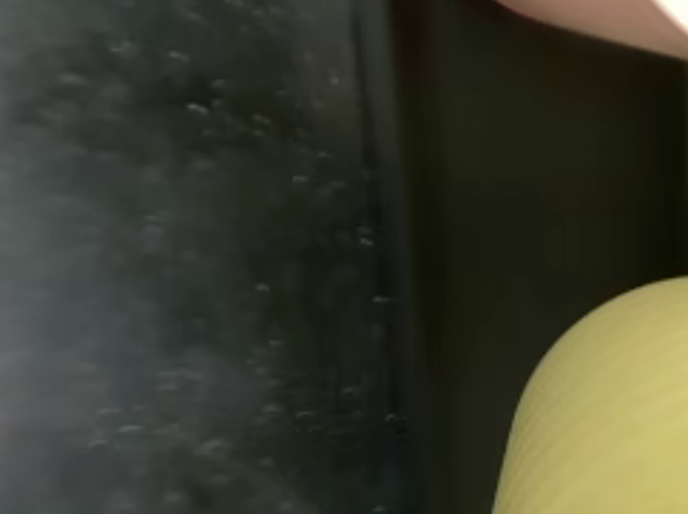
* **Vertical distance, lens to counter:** 18.4 centimeters.
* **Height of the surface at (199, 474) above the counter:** 0.0 centimeters.
